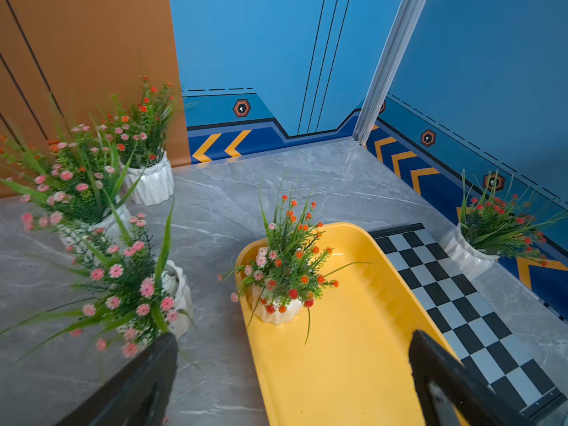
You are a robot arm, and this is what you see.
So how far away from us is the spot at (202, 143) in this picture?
60.8 cm

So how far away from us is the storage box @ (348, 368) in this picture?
34.5 cm

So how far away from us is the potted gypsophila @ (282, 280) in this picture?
25.5 cm

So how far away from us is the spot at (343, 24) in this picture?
58.1 cm

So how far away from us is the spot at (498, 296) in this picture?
47.4 cm

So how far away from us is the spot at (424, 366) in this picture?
8.6 cm

